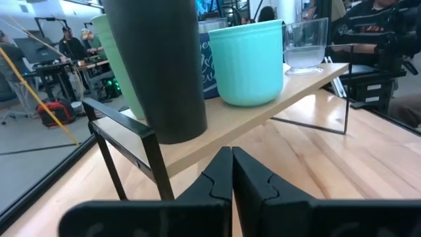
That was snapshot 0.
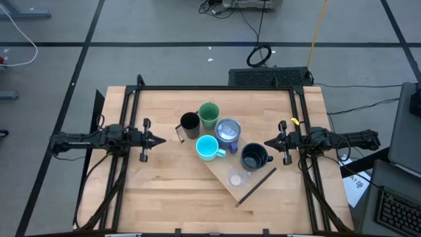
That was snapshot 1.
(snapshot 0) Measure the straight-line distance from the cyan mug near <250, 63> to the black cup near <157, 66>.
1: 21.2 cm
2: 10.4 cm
2
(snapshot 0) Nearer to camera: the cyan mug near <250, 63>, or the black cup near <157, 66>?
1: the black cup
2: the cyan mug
1
